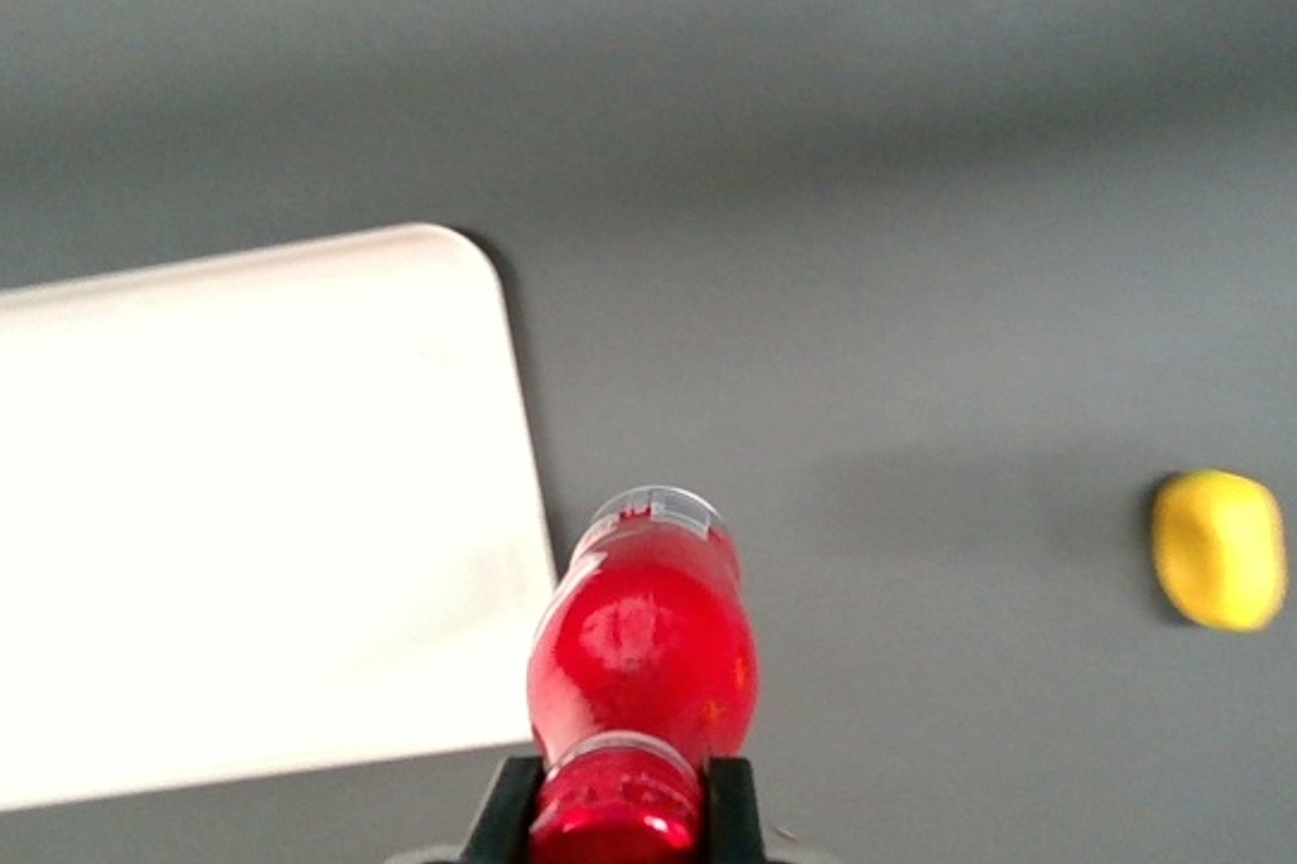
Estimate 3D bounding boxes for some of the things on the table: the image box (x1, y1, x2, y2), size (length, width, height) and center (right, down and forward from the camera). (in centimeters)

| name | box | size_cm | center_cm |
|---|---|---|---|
| yellow object | [1151, 469, 1287, 632] | [7.7, 4.9, 4.3] | [27.5, 5.4, 43.6] |

